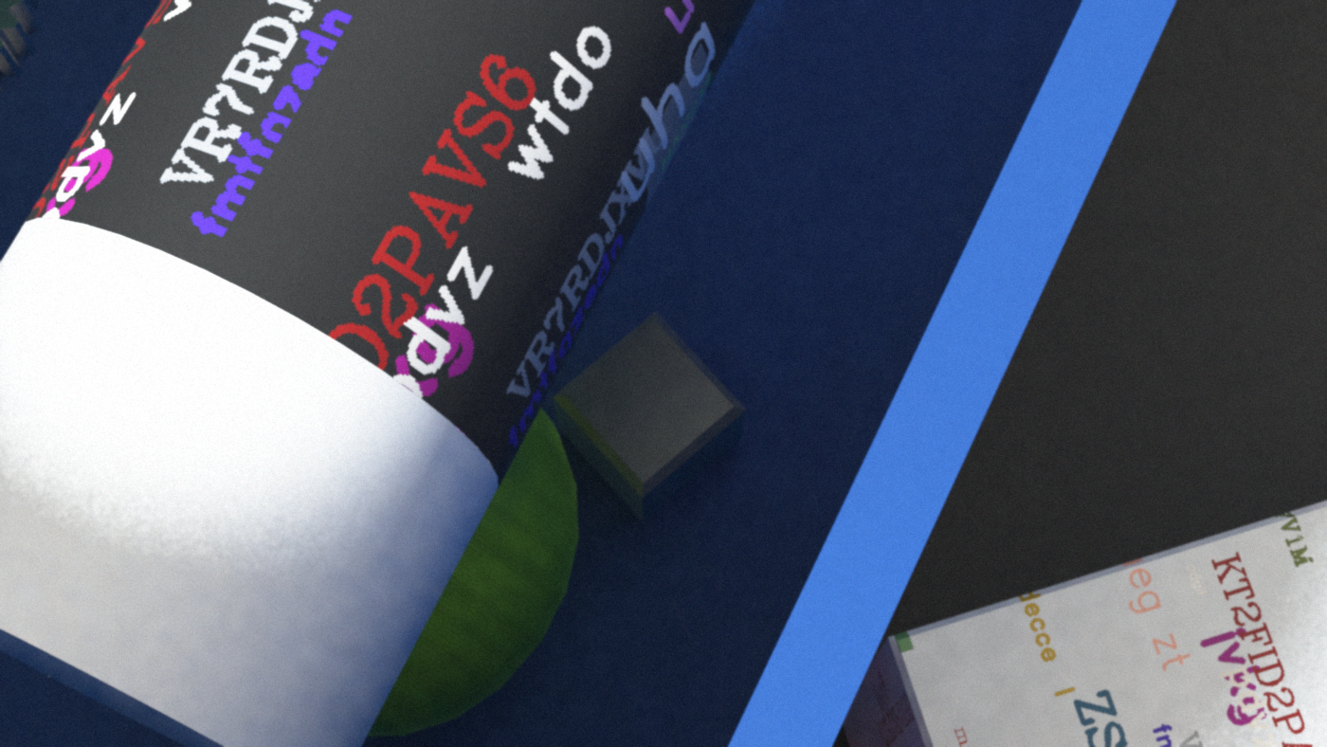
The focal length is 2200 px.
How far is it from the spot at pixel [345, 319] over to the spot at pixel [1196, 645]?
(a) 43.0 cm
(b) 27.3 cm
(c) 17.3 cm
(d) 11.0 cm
(d) 11.0 cm
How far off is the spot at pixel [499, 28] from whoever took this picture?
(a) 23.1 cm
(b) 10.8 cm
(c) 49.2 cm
(a) 23.1 cm
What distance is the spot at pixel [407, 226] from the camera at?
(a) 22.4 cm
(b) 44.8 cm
(a) 22.4 cm
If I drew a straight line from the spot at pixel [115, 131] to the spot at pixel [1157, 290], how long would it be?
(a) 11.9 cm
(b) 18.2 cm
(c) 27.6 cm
(b) 18.2 cm
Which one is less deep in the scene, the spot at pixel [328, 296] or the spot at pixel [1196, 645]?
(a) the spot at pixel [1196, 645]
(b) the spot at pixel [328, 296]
(b) the spot at pixel [328, 296]
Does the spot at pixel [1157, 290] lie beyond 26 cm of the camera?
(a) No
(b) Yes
(b) Yes
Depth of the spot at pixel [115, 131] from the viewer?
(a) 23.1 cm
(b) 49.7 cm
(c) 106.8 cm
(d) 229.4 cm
(a) 23.1 cm
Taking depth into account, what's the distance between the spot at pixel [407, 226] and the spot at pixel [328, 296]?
1.1 cm
